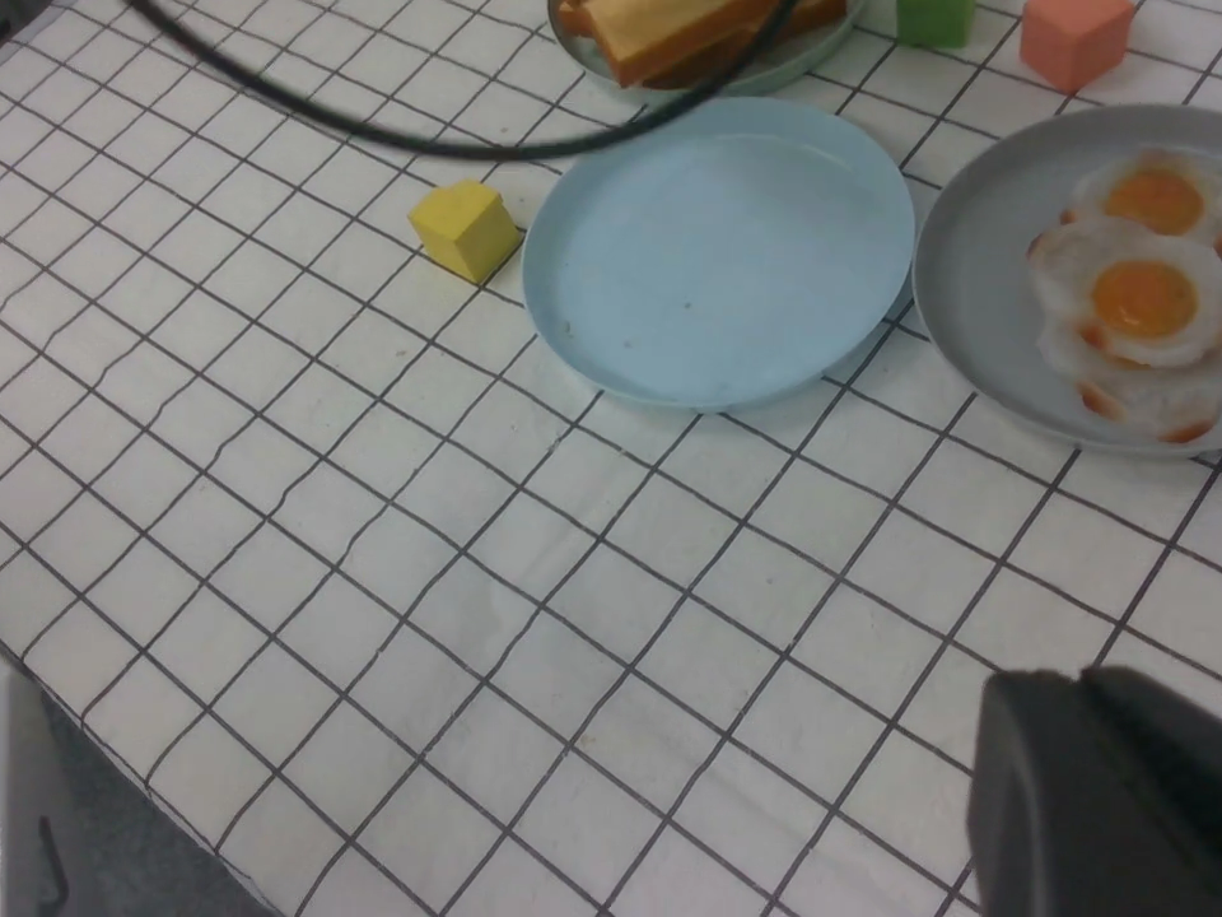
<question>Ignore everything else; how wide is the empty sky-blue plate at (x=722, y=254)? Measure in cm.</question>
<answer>18.4 centimetres</answer>
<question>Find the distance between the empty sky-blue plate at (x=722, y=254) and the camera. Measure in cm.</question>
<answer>55.9 centimetres</answer>
